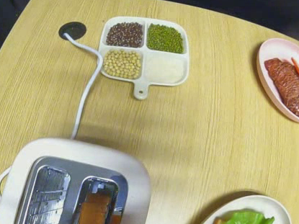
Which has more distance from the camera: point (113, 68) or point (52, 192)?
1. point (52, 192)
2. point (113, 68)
2.
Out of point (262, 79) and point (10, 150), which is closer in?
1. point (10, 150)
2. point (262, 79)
1.
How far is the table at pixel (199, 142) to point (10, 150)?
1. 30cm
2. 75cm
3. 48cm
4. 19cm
1.
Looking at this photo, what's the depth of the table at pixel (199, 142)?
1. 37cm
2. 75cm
1.
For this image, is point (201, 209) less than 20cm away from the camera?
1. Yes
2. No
2.
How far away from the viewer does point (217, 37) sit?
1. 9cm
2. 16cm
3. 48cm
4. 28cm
3.
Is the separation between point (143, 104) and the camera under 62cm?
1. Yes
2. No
1.
